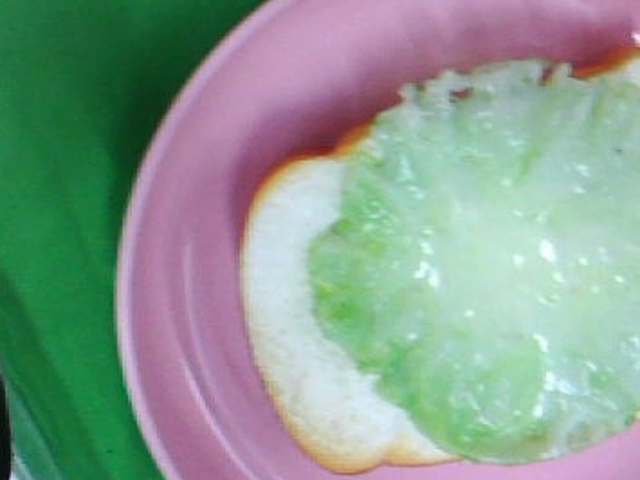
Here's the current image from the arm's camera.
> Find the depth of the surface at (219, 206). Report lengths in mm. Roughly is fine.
256 millimeters
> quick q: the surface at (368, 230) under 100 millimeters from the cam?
no
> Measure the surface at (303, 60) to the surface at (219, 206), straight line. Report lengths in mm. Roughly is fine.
48 millimeters
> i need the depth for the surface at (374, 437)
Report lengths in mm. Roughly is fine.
264 millimeters
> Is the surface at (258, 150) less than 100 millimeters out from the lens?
no
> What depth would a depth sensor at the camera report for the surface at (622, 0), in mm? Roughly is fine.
243 millimeters
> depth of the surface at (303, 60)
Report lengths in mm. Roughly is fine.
246 millimeters
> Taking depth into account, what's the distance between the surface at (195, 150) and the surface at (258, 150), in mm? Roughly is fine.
19 millimeters
